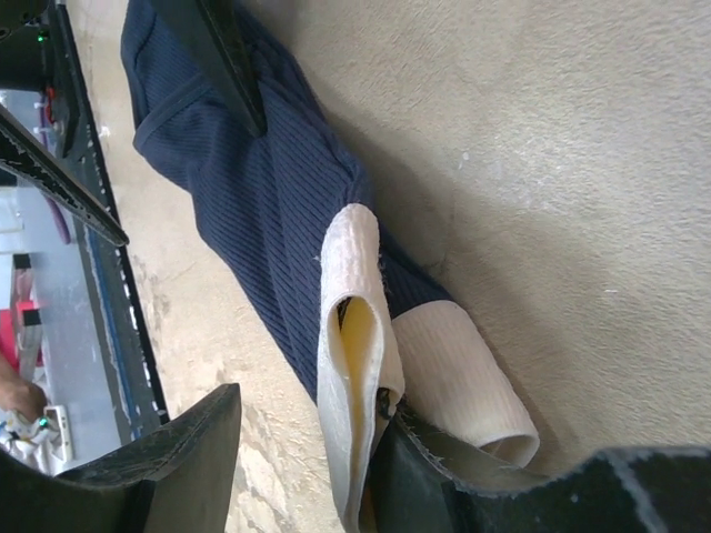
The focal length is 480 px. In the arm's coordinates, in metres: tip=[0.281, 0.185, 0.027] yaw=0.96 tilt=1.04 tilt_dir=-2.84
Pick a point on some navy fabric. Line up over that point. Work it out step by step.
Navy fabric: at (271, 183)
Going straight down, the gripper lands at: (313, 386)
Error right in the image ≈ -0.033 m
Error up in the image ≈ 0.061 m
Image right, in the arm's axes = (cos(yaw), sin(yaw)) = (cos(0.96), sin(0.96)) = (0.574, 0.819)
Image up, in the arm's axes = (-sin(yaw), cos(yaw)) = (-0.819, 0.574)
Move = error right * image right + error up * image up = -0.033 * (0.574, 0.819) + 0.061 * (-0.819, 0.574) = (-0.069, 0.008) m
New position = tip + move = (0.281, 0.185) + (-0.069, 0.008) = (0.212, 0.193) m
Distance to move = sqrt((-0.069)^2 + 0.008^2) = 0.069 m
Lined up before moving (within 0.02 m)? 0.069 >= 0.02, so no
